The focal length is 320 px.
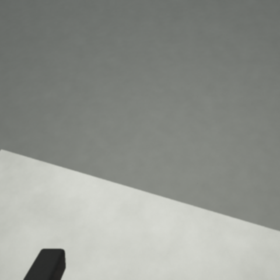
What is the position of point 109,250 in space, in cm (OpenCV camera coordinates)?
(-3.6, 13.3, 38.4)

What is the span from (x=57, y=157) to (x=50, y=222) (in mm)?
1484

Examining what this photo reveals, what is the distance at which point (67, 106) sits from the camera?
7.220 ft

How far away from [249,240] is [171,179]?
1254mm

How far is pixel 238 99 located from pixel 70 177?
1649 mm

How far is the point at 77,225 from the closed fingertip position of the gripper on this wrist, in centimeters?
33.8

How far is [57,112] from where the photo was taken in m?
2.174

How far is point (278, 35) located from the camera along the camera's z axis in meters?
2.354

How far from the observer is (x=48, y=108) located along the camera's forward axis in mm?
2221

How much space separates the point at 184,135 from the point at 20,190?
55.09 inches

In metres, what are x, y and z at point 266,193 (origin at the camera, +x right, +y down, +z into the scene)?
(0.589, 0.248, 1.450)

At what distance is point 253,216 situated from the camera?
1383 mm

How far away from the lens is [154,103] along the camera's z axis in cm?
205.6

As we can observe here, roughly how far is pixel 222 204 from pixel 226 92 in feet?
2.733

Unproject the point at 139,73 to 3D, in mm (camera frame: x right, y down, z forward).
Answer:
(-2, -488, 2330)

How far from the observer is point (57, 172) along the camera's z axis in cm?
49.0

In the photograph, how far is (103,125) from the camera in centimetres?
199.8

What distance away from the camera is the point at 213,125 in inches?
71.74

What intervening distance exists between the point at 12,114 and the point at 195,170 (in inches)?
53.62
